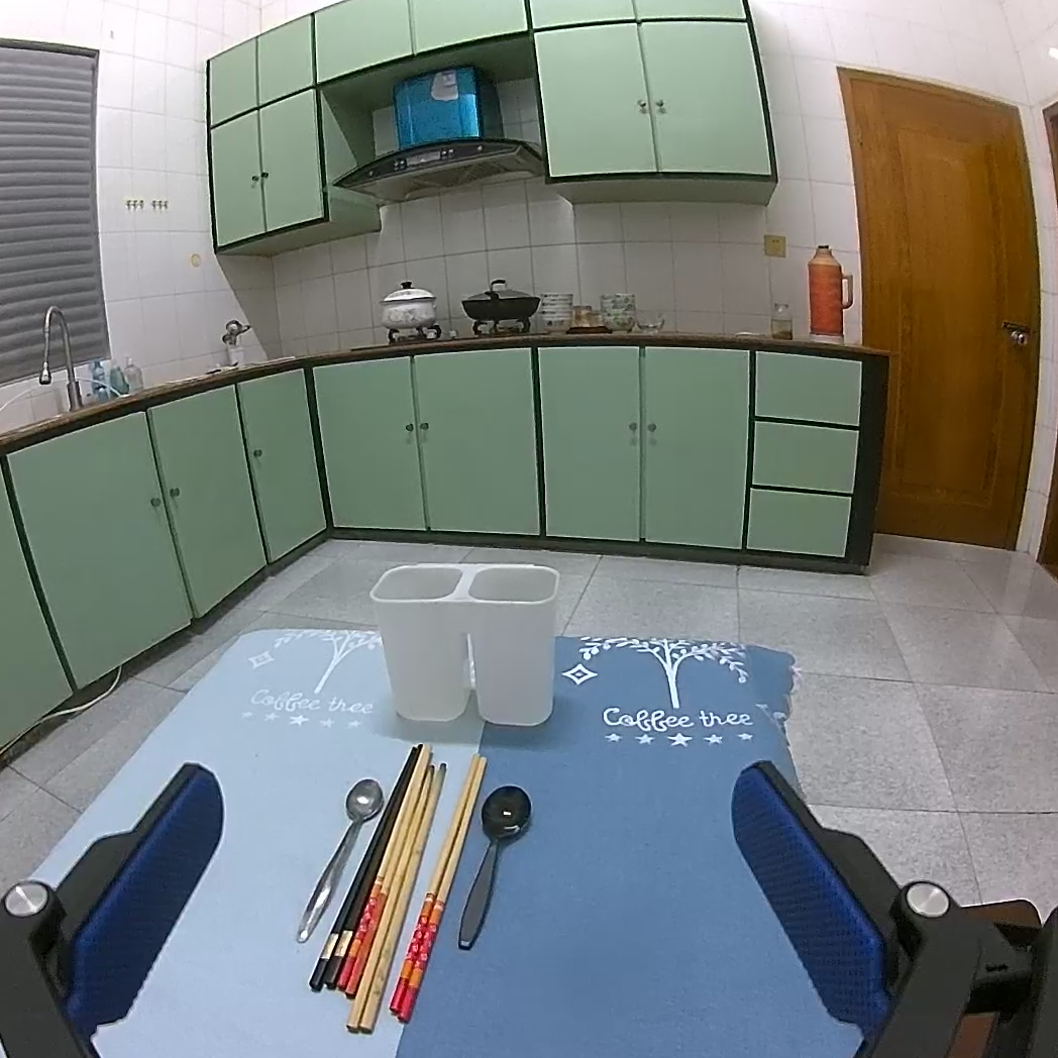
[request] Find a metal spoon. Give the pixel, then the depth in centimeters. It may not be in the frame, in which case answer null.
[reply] x=338, y=855, 40.1 cm
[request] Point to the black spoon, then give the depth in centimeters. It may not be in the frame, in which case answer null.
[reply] x=493, y=863, 38.8 cm
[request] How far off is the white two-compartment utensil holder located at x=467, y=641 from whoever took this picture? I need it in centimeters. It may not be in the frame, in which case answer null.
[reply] 51.8
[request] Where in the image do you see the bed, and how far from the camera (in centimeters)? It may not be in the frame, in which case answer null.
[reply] null
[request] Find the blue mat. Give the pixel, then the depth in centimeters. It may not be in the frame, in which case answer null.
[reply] x=629, y=949, 31.7 cm
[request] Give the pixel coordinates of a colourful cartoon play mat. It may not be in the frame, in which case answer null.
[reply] null
